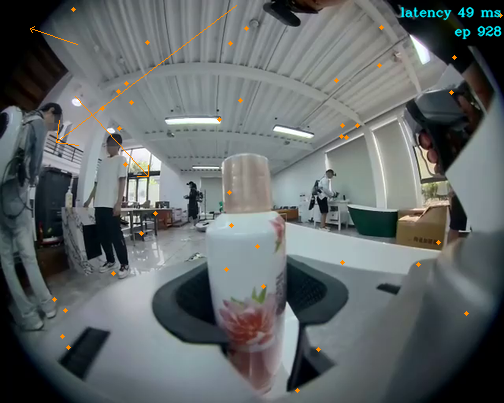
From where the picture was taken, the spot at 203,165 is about 4.86m away.
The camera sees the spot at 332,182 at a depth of 3.74m.
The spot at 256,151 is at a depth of 4.42m.
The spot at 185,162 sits 4.54m from the camera.
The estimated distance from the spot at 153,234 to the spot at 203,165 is 3.37m.
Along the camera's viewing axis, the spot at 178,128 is 2.61m out.
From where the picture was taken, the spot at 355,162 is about 2.86m away.
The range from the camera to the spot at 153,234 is 2.82m.
